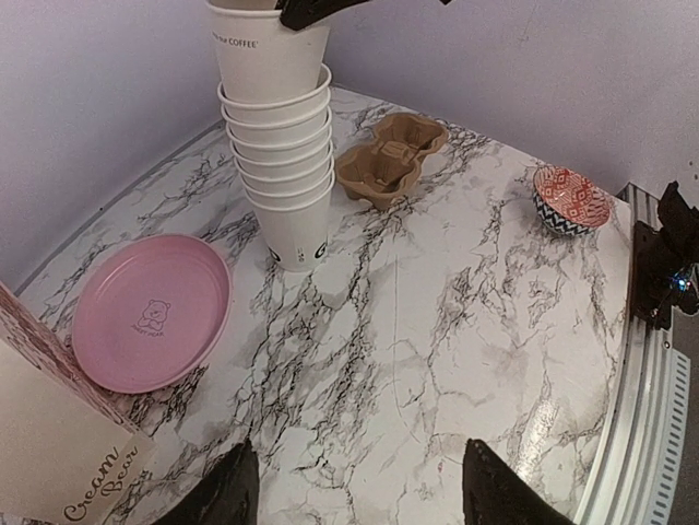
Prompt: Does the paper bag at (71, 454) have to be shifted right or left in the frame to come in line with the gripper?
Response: right

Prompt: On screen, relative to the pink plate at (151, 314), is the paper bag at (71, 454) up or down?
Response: down

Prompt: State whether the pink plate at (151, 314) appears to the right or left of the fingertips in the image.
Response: left

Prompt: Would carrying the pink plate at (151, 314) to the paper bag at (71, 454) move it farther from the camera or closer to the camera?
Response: closer

